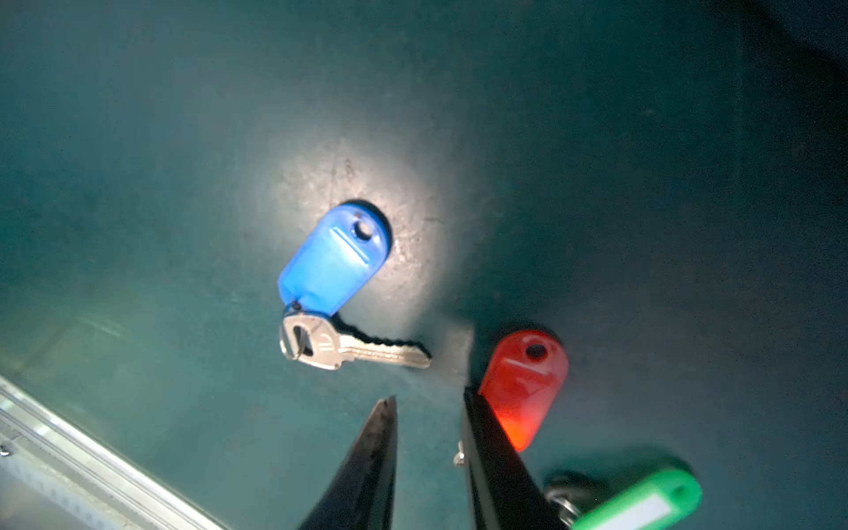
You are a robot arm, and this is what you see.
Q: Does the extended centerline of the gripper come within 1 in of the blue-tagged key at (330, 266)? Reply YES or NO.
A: NO
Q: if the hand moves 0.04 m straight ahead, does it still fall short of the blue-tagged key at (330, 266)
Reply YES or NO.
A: NO
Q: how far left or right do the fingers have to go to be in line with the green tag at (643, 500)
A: 6.6 cm to the right
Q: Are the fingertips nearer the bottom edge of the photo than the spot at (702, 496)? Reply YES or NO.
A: NO
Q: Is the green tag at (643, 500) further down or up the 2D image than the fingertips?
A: down
